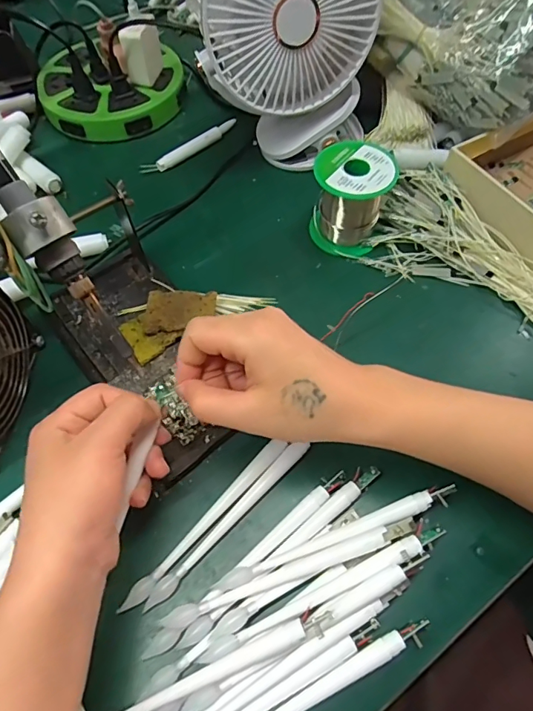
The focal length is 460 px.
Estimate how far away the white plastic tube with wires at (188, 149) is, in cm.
49.5
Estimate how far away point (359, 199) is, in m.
0.375
